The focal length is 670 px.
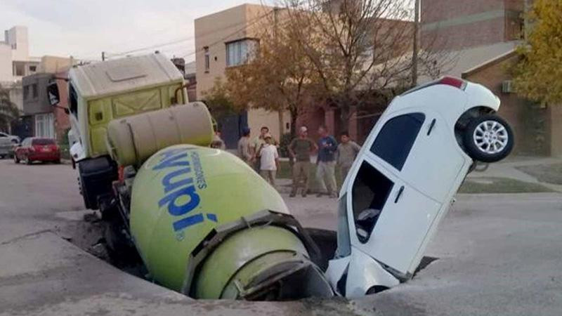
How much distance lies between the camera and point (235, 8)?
3922 cm

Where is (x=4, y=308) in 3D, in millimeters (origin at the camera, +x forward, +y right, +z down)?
(6598, -2739, 1493)

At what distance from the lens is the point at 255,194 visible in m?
7.79

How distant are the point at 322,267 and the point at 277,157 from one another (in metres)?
7.80

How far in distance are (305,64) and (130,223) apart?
622 inches

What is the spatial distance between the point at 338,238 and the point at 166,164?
2.55 meters

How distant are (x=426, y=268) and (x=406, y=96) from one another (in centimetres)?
232

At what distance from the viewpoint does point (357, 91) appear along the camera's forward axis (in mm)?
21797

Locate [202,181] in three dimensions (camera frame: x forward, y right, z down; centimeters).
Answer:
(773, -91, 27)

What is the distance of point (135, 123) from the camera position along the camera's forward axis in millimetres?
10039

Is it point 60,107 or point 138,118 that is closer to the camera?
point 138,118

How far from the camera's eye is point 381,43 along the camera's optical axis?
21141 mm

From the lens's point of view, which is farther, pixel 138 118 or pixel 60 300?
pixel 138 118

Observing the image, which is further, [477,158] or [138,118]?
[138,118]

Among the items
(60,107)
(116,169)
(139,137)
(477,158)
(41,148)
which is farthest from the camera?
(41,148)

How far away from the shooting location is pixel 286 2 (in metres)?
23.5

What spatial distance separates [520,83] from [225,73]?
50.9 feet

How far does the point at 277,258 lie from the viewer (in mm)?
6984

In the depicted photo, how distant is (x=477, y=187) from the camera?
18.3 metres

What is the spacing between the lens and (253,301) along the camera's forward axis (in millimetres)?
6523

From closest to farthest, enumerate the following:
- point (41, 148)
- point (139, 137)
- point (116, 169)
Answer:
point (139, 137) → point (116, 169) → point (41, 148)

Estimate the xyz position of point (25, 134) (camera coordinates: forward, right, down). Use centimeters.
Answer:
(6294, -2413, -222)

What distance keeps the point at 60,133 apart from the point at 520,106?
32.9m
